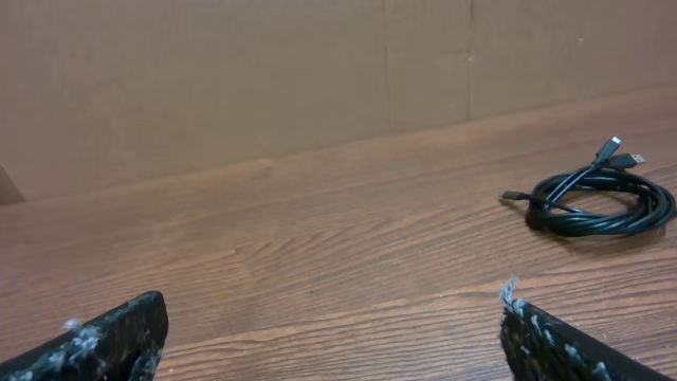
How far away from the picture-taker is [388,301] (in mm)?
304

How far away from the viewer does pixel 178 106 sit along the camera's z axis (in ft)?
1.773

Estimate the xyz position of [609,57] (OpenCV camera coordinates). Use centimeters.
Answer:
(48.0, -23.7, 60.3)

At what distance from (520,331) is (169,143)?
23.28 inches

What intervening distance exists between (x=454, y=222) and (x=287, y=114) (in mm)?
329

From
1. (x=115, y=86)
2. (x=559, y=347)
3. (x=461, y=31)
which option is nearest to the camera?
(x=559, y=347)

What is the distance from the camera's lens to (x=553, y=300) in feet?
0.917

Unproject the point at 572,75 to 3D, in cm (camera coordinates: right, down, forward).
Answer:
(41.8, -20.7, 61.0)

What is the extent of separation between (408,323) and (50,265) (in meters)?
0.447

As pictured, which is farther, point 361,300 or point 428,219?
point 428,219

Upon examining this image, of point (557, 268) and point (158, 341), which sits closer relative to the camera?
point (158, 341)

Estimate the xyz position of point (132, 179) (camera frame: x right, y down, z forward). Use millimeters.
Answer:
(-355, -21, 586)

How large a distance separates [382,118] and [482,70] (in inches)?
7.40

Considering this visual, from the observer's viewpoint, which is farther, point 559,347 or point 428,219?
point 428,219

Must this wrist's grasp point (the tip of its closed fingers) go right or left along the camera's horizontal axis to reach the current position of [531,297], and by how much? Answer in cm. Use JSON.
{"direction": "right", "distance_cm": 16.1}

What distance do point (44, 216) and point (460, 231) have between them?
0.630 metres

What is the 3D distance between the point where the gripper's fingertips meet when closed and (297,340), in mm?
211

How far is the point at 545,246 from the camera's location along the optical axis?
33.3 centimetres

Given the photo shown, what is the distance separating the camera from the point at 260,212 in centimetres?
46.3

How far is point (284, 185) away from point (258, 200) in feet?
0.153

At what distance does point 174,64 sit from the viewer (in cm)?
51.1

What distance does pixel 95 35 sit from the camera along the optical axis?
479 millimetres

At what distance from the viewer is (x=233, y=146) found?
584 millimetres

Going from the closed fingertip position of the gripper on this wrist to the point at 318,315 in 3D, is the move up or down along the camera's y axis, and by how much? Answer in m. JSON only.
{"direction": "down", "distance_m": 0.076}

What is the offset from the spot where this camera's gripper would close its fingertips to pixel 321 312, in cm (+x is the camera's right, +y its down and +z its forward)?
(-1.6, 7.4, 21.0)

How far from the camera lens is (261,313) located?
0.314 meters

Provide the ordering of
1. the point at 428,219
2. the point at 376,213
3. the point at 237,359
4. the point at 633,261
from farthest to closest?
the point at 376,213, the point at 428,219, the point at 633,261, the point at 237,359
